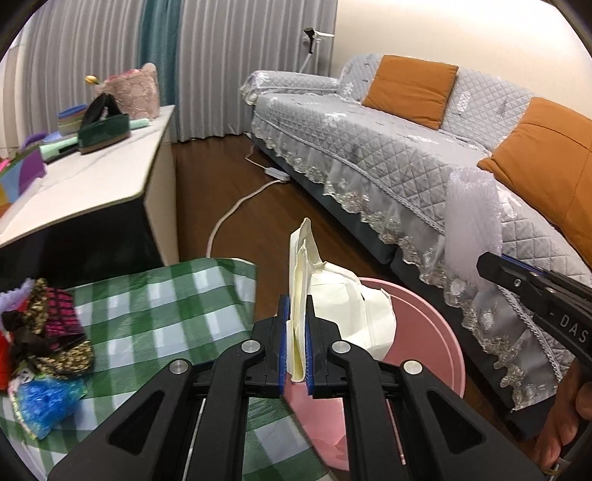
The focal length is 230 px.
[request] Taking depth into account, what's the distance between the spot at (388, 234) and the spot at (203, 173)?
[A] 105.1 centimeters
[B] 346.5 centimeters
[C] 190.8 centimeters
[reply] [A]
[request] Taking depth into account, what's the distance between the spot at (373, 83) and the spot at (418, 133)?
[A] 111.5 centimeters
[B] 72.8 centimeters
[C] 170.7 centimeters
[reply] [B]
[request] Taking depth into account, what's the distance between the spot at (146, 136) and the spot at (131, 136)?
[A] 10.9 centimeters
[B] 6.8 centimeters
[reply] [B]
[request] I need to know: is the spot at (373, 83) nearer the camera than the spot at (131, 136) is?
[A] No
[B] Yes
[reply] [A]
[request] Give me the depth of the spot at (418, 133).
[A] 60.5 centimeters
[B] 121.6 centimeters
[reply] [A]
